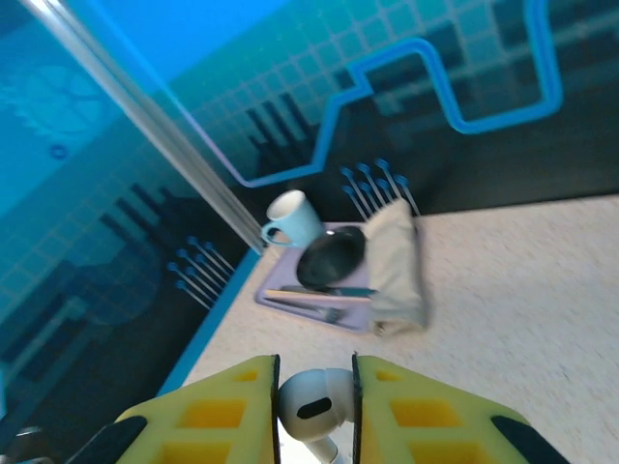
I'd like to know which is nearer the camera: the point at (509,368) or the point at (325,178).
point at (509,368)
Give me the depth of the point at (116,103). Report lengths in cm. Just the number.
73.8
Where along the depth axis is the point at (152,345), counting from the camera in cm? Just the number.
75.6
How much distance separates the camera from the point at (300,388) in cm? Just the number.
8.6
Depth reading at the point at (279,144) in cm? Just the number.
70.5
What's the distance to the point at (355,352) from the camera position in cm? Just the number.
55.2
